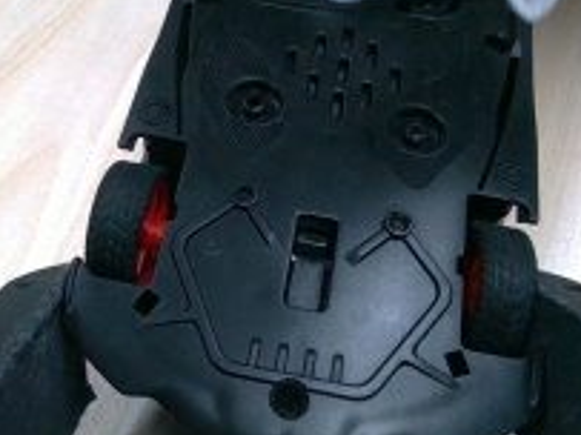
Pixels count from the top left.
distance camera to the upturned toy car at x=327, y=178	8.7 centimetres
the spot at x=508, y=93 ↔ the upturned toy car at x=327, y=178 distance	3.1 centimetres
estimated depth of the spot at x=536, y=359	8.3 centimetres
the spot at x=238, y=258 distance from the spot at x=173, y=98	2.7 centimetres
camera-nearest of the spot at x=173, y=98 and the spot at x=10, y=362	The spot at x=10, y=362
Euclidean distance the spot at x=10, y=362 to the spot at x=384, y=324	4.5 centimetres
